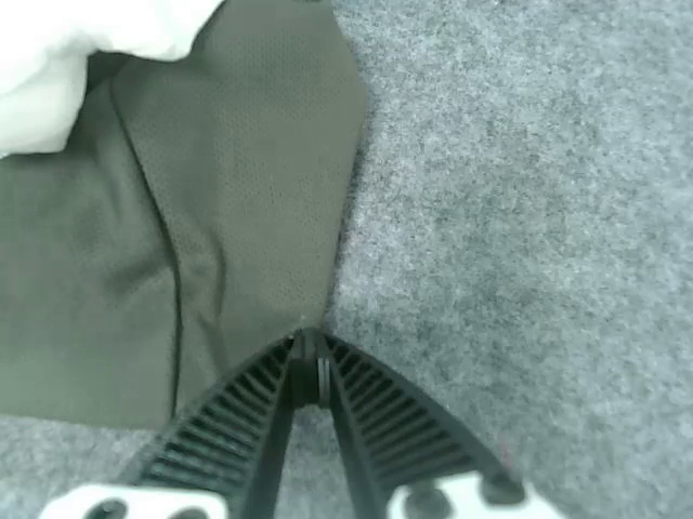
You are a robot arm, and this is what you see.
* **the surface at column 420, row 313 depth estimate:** 0.16 m
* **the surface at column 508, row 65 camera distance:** 0.19 m
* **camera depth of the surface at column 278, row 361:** 0.12 m
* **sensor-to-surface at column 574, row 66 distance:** 0.20 m
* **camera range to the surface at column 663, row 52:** 0.20 m
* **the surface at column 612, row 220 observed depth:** 0.18 m
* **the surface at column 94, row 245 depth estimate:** 0.14 m
